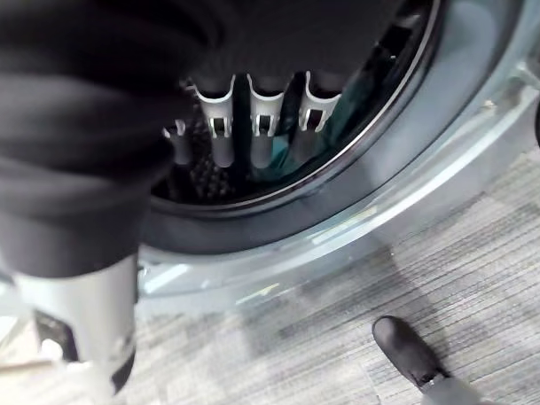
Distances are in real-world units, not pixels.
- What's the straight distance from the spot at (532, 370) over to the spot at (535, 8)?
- 55.9 centimetres
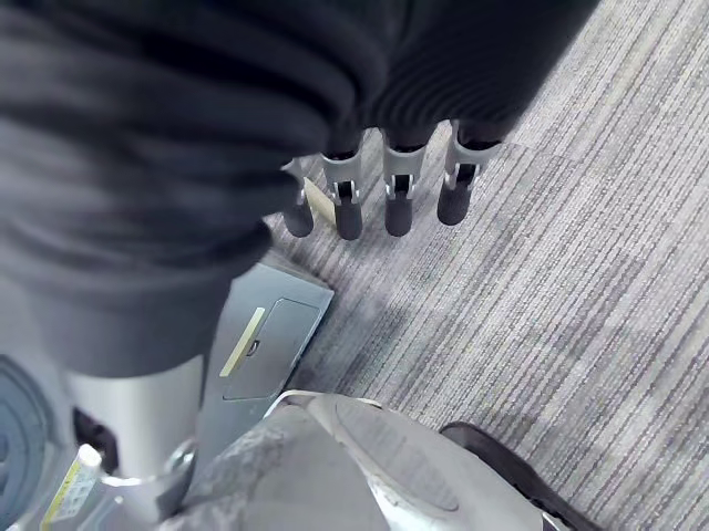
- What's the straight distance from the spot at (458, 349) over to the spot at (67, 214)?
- 41.6 centimetres
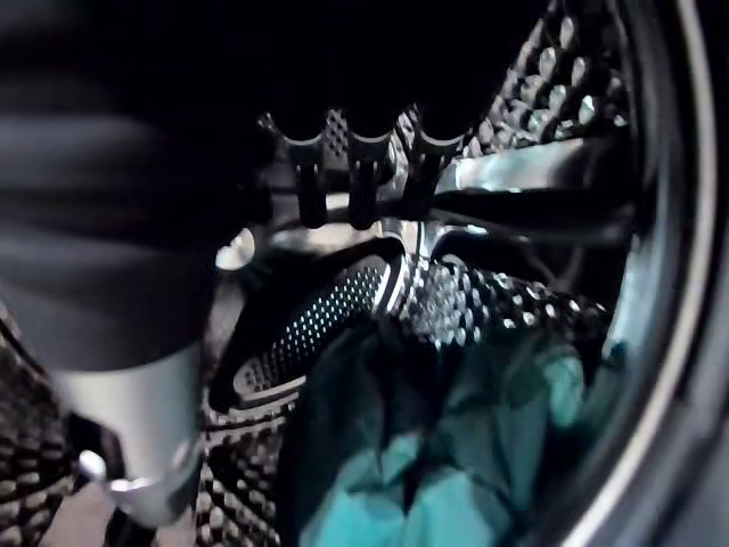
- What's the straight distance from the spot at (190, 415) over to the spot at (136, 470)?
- 2.2 centimetres
